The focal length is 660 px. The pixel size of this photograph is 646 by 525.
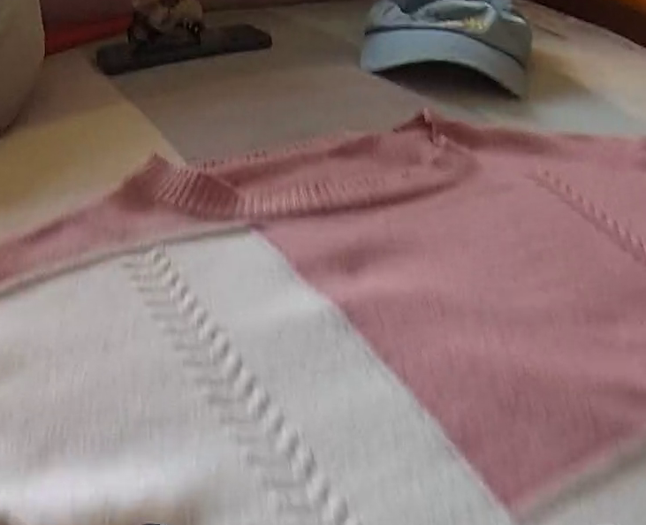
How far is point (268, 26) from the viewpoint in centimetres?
69.0

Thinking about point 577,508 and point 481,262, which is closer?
point 577,508

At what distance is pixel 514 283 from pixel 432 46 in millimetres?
321

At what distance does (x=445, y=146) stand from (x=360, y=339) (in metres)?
0.196

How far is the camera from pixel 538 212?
358 mm

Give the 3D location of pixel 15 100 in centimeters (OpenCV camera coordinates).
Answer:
(-23.2, -13.0, 45.1)

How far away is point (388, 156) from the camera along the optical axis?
0.400 m

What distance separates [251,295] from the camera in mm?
281

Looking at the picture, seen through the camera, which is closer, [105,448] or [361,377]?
[105,448]

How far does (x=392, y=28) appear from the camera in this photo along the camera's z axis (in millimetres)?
602

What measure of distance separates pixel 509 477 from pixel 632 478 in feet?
0.152

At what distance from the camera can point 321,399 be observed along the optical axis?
0.232 meters

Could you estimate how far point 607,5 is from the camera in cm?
88.3

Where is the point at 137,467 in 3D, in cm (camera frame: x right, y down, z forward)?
(-6.2, 6.5, 20.3)

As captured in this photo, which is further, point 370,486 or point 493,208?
point 493,208

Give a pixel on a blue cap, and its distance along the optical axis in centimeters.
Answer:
(449, 34), 56.4 centimeters

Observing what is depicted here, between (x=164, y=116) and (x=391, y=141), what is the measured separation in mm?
166

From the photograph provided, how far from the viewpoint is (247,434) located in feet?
0.713
